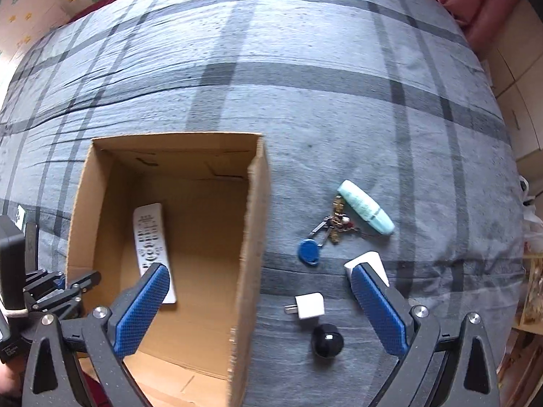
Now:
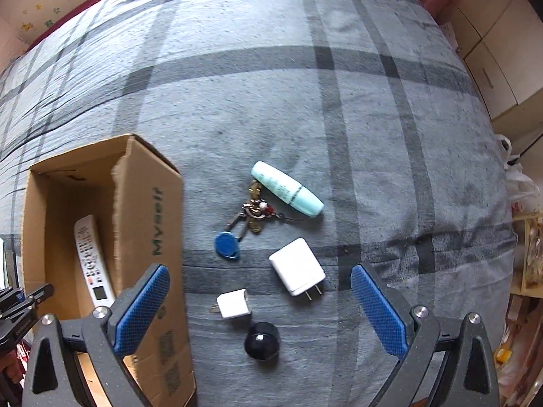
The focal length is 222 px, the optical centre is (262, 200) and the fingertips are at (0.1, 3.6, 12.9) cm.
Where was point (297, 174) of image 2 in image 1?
[374, 195]
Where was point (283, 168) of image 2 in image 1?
[364, 189]
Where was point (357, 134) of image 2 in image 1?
[420, 168]
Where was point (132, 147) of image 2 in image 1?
[262, 148]
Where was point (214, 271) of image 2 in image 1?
[294, 274]
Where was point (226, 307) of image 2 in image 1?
[304, 308]
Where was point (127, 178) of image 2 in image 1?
[260, 179]
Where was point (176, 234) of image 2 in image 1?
[264, 236]
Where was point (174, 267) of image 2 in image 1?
[260, 268]
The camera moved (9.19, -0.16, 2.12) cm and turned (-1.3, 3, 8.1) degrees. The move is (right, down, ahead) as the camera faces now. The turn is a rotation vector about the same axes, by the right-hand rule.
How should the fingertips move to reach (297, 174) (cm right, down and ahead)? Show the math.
Same point in image 1: (374, 195)
Lens distortion: too large to triangulate
Estimated depth ~ 25.6 cm
Right of the camera = (x - centre x) * depth / focal length = (297 - 262) * 25.6 / 222 = 4.0 cm
Down from the camera = (y - centre y) * depth / focal length = (174 - 200) * 25.6 / 222 = -3.0 cm
From the fingertips = (right, down, depth) - fingertips = (4.0, -3.0, 25.6) - (0.1, 3.6, 12.9) = (3.9, -6.6, 12.7) cm
If I closed now, would that point be between the fingertips? no
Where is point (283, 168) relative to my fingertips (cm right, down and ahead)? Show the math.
Same point in image 1: (364, 189)
Lens distortion: too large to triangulate
Estimated depth ~ 25.8 cm
Right of the camera = (x - centre x) * depth / focal length = (283 - 262) * 25.8 / 222 = 2.4 cm
Down from the camera = (y - centre y) * depth / focal length = (168 - 200) * 25.8 / 222 = -3.7 cm
From the fingertips = (right, down, depth) - fingertips = (2.4, -3.7, 25.8) - (0.1, 3.6, 12.9) = (2.3, -7.3, 12.9) cm
If I closed now, would that point be between the fingertips? no
